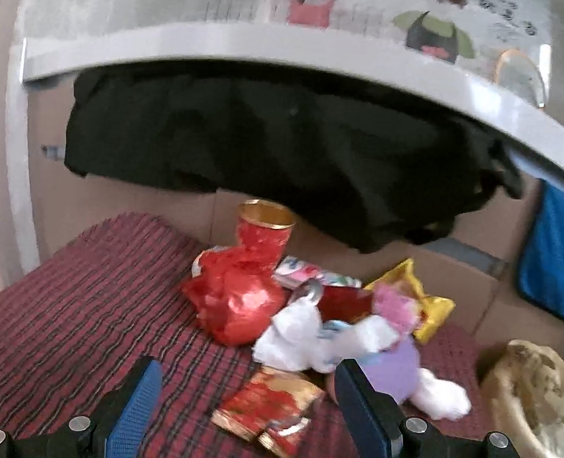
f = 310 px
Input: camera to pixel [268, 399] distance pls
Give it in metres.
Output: I'd say 0.220 m.
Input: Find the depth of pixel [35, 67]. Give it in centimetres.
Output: That's 41.4 cm.
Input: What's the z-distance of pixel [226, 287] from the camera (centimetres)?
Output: I'd say 28.2 cm.
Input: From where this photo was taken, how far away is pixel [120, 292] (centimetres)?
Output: The depth is 31.7 cm.
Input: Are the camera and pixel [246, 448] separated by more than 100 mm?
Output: yes
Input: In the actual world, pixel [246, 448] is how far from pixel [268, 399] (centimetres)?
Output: The distance is about 4.7 cm.
